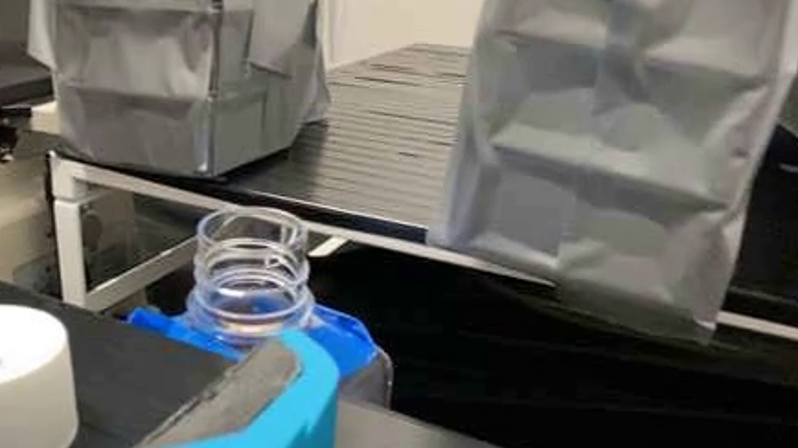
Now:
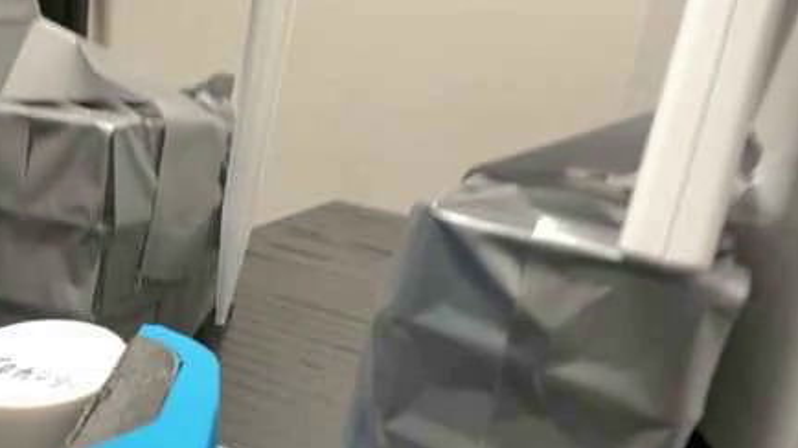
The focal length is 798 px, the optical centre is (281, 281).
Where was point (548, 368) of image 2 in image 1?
[648, 50]
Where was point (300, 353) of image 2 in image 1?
[398, 148]
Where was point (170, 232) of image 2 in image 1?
[271, 22]
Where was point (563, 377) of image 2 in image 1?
[663, 56]
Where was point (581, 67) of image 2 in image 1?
out of view
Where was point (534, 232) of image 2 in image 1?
out of view
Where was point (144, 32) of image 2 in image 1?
out of view
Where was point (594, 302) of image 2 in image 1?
out of view
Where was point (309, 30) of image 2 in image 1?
out of view
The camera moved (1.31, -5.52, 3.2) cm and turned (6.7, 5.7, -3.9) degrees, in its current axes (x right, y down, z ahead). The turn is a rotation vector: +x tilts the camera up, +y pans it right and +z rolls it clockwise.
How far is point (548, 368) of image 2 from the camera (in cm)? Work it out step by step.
Match in image 1: (648, 50)
Lens distortion: small
Without the rotation = (648, 50) rotated by (-6.7, -5.7, 3.9) degrees = (559, 176)
Disparity in y = 176 - 368 = -192 px
Pixels from centre = 176 - 281 = -105 px
Depth = (focal length * move down - pixels from centre * move ahead) / disparity = (798 * (-5.52) - (-105) * 3.2) / (-192) = (-4404.96 - (-336)) / (-192) = -4068.96 / (-192) = 21.2 cm
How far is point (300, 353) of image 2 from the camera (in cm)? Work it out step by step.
Match in image 1: (398, 148)
Lens distortion: small
Without the rotation = (398, 148) rotated by (-6.7, -5.7, 3.9) degrees = (322, 249)
Disparity in y = 249 - 353 = -104 px
Pixels from centre = 249 - 281 = -32 px
Depth = (focal length * move down - pixels from centre * move ahead) / disparity = (798 * (-5.52) - (-32) * 3.2) / (-104) = (-4404.96 - (-102.4)) / (-104) = -4302.56 / (-104) = 41.4 cm
